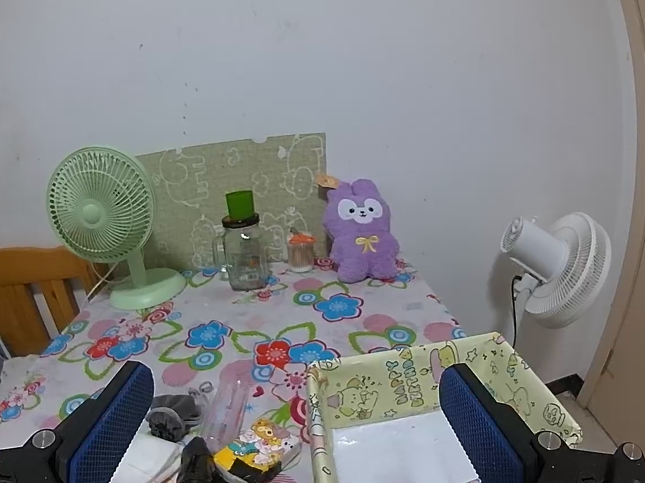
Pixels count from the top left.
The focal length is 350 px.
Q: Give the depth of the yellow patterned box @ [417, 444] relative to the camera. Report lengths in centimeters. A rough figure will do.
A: The depth is 29 cm.
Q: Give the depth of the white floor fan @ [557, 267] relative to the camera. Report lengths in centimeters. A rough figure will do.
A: The depth is 61 cm.
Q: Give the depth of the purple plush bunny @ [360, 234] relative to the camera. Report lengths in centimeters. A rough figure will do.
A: The depth is 65 cm.
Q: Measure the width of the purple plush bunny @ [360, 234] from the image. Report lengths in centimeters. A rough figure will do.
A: Just about 12 cm.
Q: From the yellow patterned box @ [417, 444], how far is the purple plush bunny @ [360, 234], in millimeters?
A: I get 432 mm.
